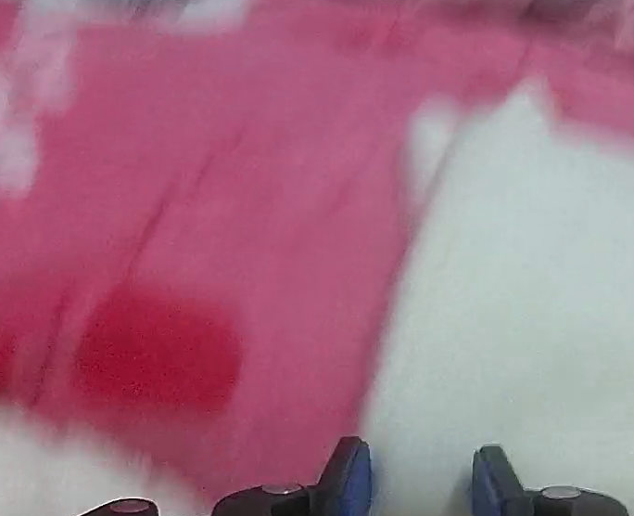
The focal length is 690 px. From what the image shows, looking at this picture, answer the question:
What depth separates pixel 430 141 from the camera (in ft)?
1.019

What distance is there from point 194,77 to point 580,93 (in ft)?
1.156

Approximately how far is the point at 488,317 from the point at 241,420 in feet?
0.239

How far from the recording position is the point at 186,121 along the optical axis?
0.319m

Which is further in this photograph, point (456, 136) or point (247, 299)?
point (456, 136)

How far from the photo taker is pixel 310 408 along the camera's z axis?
0.183 metres

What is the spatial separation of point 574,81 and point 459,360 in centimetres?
50.3

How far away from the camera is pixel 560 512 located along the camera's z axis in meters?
0.095

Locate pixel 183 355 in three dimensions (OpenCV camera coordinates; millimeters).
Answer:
(-37, 26, 187)

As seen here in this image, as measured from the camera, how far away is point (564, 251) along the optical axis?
0.222m

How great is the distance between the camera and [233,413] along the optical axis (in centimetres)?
17.7

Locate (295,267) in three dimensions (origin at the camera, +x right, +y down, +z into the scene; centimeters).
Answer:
(-0.7, 0.3, 23.2)

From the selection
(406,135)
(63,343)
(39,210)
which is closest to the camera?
(63,343)

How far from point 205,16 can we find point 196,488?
1.452ft

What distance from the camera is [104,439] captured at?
0.537 ft

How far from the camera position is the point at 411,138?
32.4cm

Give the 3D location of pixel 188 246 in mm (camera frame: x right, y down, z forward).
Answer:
(-43, -4, 228)

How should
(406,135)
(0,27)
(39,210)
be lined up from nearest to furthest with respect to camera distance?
(39,210) < (406,135) < (0,27)

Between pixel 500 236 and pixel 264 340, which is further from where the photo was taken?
pixel 500 236

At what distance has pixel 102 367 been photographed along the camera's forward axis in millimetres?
179

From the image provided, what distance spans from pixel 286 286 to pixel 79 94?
175 mm

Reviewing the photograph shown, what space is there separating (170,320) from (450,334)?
0.079 m

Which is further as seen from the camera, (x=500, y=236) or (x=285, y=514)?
(x=500, y=236)
